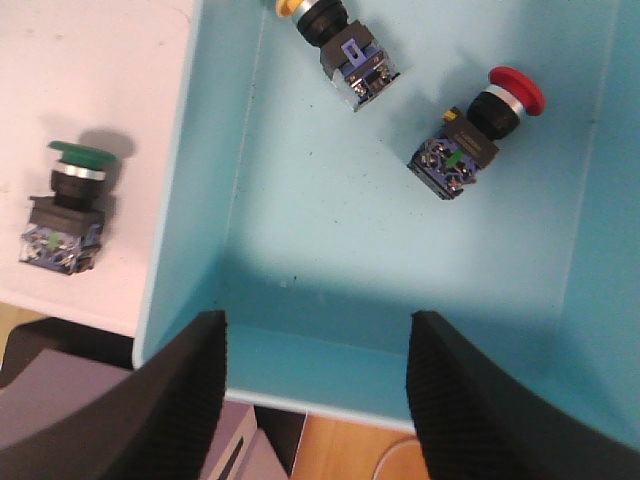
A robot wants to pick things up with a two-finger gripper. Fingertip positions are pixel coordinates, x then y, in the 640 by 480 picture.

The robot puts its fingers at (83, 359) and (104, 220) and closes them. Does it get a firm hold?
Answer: No

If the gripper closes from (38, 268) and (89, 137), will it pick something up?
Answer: Yes

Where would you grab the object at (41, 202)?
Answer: [[73, 279], [87, 139]]

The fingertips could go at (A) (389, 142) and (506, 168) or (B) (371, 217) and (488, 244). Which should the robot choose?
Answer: A

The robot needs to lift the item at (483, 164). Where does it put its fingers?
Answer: [[410, 130], [482, 189]]

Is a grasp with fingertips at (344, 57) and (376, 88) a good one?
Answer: No

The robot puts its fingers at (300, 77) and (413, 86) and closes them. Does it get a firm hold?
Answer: Yes

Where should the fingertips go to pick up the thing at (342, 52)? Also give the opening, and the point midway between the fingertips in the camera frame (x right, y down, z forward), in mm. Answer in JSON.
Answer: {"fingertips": [[324, 103], [390, 49]], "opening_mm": 52, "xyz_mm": [25, -94, 305]}

